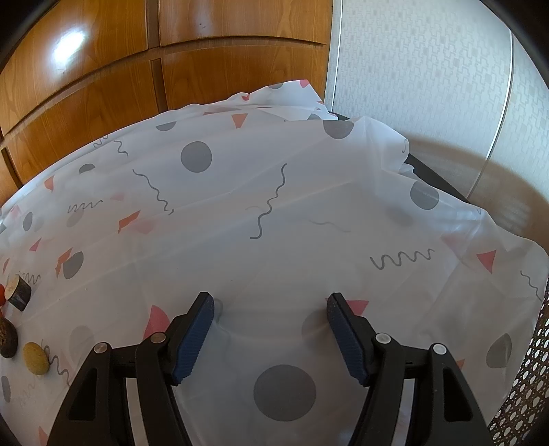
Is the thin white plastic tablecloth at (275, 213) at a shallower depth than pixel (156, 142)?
Yes.
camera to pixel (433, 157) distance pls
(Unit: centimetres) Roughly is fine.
That's 28 cm.
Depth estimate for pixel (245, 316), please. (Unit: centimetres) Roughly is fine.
I'd estimate 11 cm.
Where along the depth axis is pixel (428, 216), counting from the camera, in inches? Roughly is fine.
Its depth is about 6 in.
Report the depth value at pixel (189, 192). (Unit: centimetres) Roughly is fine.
Roughly 18 cm.
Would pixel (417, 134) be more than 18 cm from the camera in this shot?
Yes.
